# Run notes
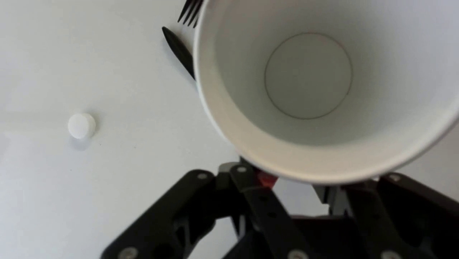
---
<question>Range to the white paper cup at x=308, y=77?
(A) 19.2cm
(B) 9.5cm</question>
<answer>A</answer>
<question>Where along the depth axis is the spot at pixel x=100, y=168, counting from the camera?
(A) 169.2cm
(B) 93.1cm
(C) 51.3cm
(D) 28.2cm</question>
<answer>D</answer>
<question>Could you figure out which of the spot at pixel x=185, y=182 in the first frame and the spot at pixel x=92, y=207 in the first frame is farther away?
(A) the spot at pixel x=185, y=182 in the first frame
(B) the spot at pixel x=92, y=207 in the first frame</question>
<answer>B</answer>
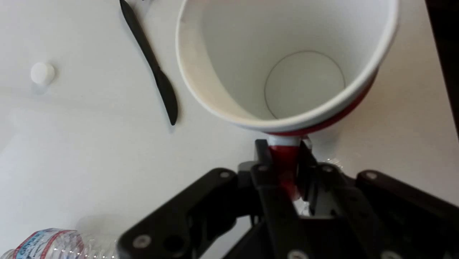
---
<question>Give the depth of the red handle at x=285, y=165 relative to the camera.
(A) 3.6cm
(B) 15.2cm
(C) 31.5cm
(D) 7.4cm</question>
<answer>B</answer>
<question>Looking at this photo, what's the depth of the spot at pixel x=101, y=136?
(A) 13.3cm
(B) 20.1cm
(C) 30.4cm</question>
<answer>C</answer>
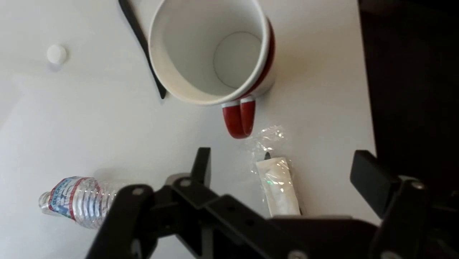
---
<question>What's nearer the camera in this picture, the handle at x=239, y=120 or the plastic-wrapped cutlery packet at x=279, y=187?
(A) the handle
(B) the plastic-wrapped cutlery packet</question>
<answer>A</answer>
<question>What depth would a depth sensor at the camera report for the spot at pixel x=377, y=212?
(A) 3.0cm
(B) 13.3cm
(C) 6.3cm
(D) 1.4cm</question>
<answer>B</answer>
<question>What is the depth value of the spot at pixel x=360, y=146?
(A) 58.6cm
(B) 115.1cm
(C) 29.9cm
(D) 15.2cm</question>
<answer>C</answer>
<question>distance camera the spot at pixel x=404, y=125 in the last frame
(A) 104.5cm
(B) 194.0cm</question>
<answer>A</answer>
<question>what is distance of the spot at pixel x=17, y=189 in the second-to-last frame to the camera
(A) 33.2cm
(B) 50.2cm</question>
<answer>A</answer>
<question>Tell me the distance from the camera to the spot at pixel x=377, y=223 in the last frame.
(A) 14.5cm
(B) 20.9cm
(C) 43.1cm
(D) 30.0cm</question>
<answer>D</answer>
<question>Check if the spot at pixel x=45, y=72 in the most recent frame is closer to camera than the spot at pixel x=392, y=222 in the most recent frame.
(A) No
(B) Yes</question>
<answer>A</answer>
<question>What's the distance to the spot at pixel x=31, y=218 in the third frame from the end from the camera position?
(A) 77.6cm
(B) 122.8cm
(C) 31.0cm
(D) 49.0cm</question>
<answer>C</answer>
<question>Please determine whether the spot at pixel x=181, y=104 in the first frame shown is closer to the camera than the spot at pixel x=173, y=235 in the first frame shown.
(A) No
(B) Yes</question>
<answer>A</answer>
